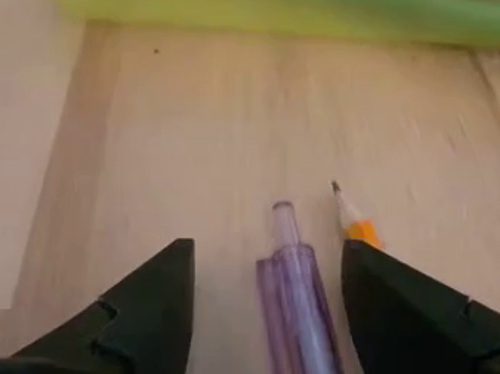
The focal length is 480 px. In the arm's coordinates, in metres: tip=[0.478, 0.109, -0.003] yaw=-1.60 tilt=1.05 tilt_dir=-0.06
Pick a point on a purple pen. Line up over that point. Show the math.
Purple pen: at (305, 321)
Going straight down, the gripper lands at: (272, 270)
Offset right in the image ≈ 0.007 m
Offset up in the image ≈ -0.013 m
Image right, in the arm's axes = (cos(yaw), sin(yaw)) = (cos(-1.60), sin(-1.60)) = (-0.029, -1.000)
Image up, in the arm's axes = (-sin(yaw), cos(yaw)) = (1.000, -0.029)
Move = offset right × image right + offset up × image up = 0.007 × (-0.029, -1.000) + (-0.013) × (1.000, -0.029) = (-0.013, -0.007) m
New position = tip + move = (0.478, 0.109) + (-0.013, -0.007) = (0.465, 0.102) m
Length of the move = √((-0.013)² + (-0.007)²) = 0.015 m
Lined up before moving (within 0.02 m)? 0.015 < 0.02, so yes
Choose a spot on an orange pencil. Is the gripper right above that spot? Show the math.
Orange pencil: at (354, 221)
Going straight down, the gripper lands at: (272, 270)
Offset right in the image ≈ 0.022 m
Offset up in the image ≈ 0.014 m
Image right, in the arm's axes = (cos(yaw), sin(yaw)) = (cos(-1.60), sin(-1.60)) = (-0.029, -1.000)
Image up, in the arm's axes = (-sin(yaw), cos(yaw)) = (1.000, -0.029)
Move = offset right × image right + offset up × image up = 0.022 × (-0.029, -1.000) + 0.014 × (1.000, -0.029) = (0.013, -0.022) m
New position = tip + move = (0.478, 0.109) + (0.013, -0.022) = (0.491, 0.087) m
Length of the move = √(0.013² + (-0.022)²) = 0.026 m
Lined up (within 0.02 m)? 0.026 ≥ 0.02, so no
